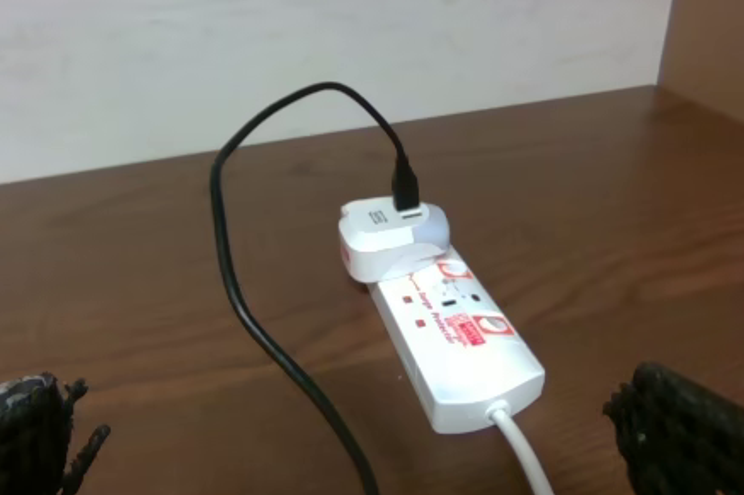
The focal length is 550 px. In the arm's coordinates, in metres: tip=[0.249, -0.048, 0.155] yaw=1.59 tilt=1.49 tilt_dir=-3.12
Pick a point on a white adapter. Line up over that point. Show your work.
White adapter: at (392, 237)
Where the gripper would land: below the picture
Error right in the picture ≈ 0.027 m
Error up in the picture ≈ 0.233 m
Picture right, in the arm's axes = (cos(yaw), sin(yaw)) = (cos(1.59), sin(1.59)) = (-0.019, 1.000)
Picture up, in the arm's axes = (-sin(yaw), cos(yaw)) = (-1.000, -0.019)
Move = error right × picture right + error up × picture up = 0.027 × (-0.019, 1.000) + 0.233 × (-1.000, -0.019) = (-0.234, 0.023) m
Goal = tip + move = (0.249, -0.048) + (-0.234, 0.023) = (0.015, -0.025) m
Distance to move = √((-0.234)² + 0.023²) = 0.235 m
Lined up to begin with (within 0.02 m)? 0.235 ≥ 0.02, so no
